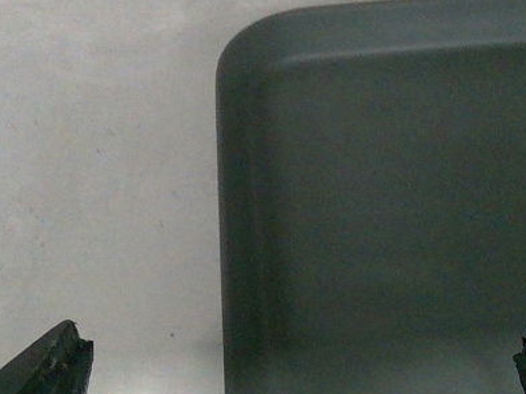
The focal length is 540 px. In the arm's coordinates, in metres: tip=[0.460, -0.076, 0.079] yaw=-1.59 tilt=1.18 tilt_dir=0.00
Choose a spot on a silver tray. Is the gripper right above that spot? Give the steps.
Silver tray: pixel (446, 225)
Spot straight below the gripper: (300, 389)
Offset right in the picture ≈ 0.044 m
Offset up in the picture ≈ 0.046 m
Picture right, in the arm's axes = (cos(yaw), sin(yaw)) = (cos(-1.59), sin(-1.59)) = (-0.019, -1.000)
Picture up, in the arm's axes = (-sin(yaw), cos(yaw)) = (1.000, -0.019)
Move = offset right × picture right + offset up × picture up = 0.044 × (-0.019, -1.000) + 0.046 × (1.000, -0.019) = (0.045, -0.045) m
Goal = tip + move = (0.460, -0.076) + (0.045, -0.045) = (0.505, -0.121) m
Distance to move = √(0.045² + (-0.045)²) = 0.064 m
Lined up (within 0.02 m)? 0.064 ≥ 0.02, so no
